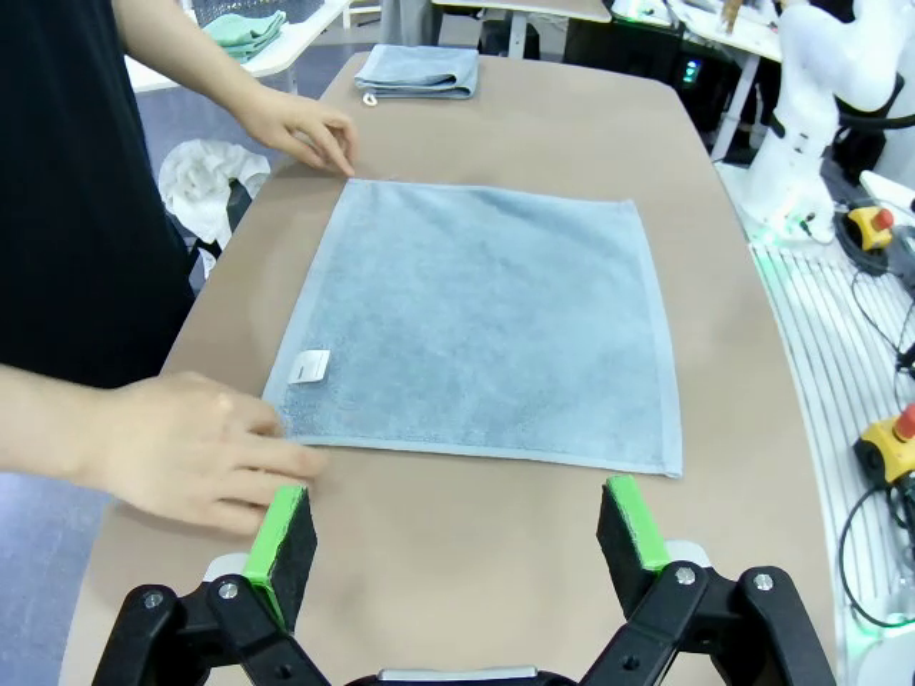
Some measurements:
the light blue-grey towel near (491, 322)_width: 35 cm
